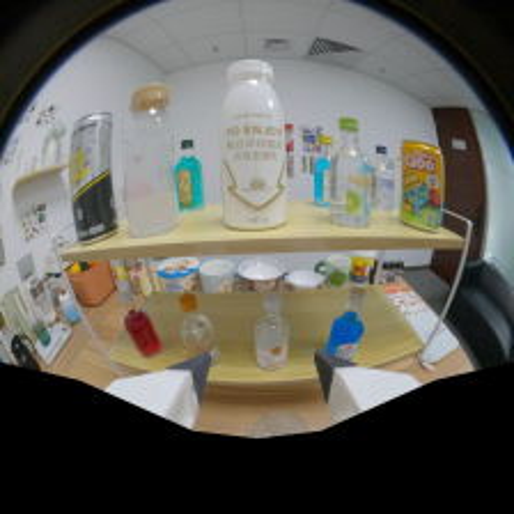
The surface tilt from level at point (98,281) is 84 degrees.
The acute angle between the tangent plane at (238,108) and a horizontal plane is 80 degrees.
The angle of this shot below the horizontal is 23 degrees.
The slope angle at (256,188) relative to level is 90 degrees.
